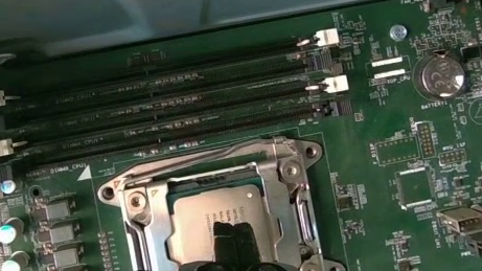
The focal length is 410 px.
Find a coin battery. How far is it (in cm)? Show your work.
Location: (446, 74)
Endpoints: (413, 80), (464, 70)
Size in the image = sqrt((464 - 413)^2 + (80 - 70)^2) = 52 px
Actual size: about 2.3 cm
Depth = focal length * actual size / size in the image = 410 * 2.3 / 52 = 18.1 cm
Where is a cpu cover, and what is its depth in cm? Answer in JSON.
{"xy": [199, 218], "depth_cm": 17.9}
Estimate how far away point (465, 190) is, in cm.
19.3
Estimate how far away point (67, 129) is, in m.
0.18
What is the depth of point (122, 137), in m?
0.19
